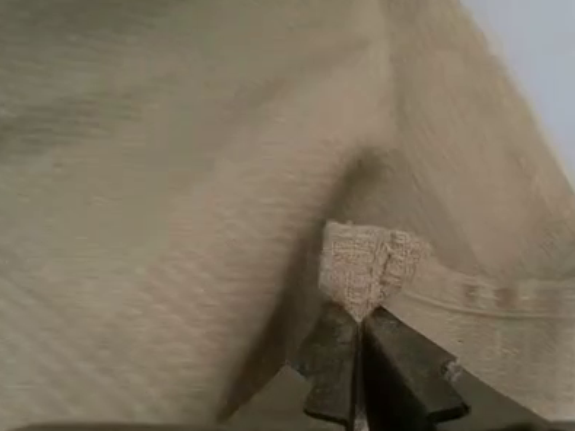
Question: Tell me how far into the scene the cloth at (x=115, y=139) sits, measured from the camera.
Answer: 11.9 cm

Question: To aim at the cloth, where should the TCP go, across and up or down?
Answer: 6.0 cm left, 4.2 cm up

